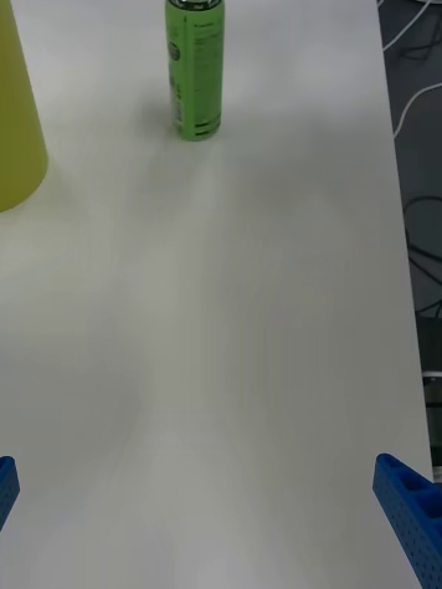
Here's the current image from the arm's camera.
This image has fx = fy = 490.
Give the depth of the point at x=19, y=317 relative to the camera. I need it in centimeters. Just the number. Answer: 50.2
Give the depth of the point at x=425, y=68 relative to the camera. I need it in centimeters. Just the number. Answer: 210.0
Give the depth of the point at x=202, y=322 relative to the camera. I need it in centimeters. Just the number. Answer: 49.7
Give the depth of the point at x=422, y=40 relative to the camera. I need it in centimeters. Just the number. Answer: 220.9
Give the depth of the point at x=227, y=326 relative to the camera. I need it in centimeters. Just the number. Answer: 49.5
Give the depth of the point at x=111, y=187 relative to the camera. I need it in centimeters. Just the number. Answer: 59.8
